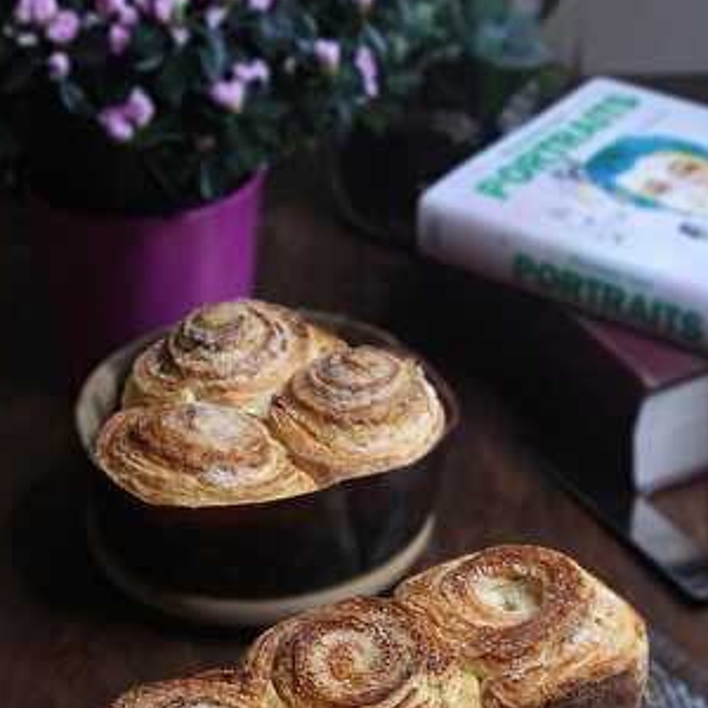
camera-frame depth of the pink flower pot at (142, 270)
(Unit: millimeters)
1160
